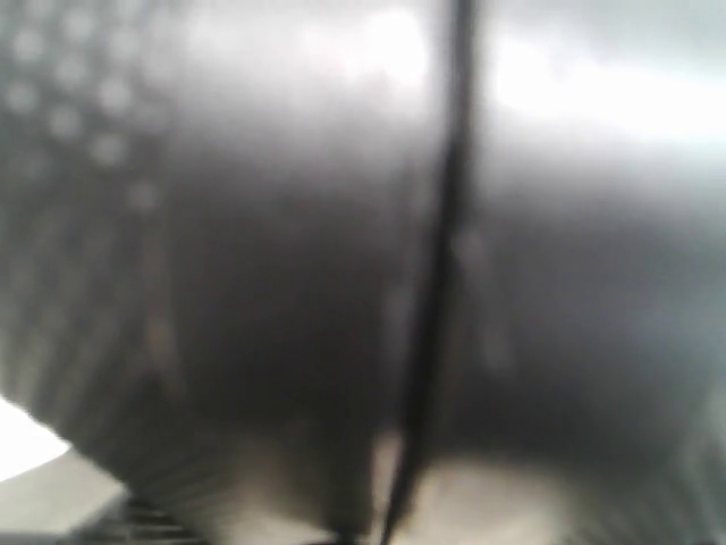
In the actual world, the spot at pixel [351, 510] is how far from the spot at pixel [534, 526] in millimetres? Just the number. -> 17
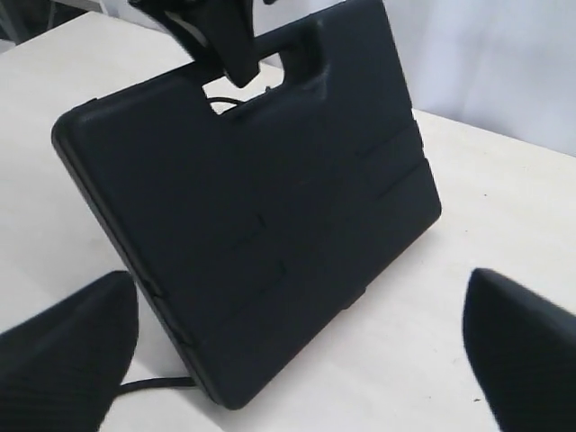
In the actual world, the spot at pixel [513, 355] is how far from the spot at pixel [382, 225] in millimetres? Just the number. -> 272
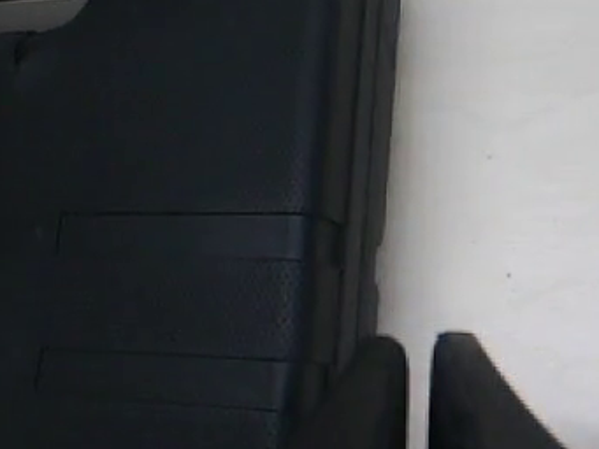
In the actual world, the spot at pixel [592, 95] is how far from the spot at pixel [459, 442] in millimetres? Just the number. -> 203
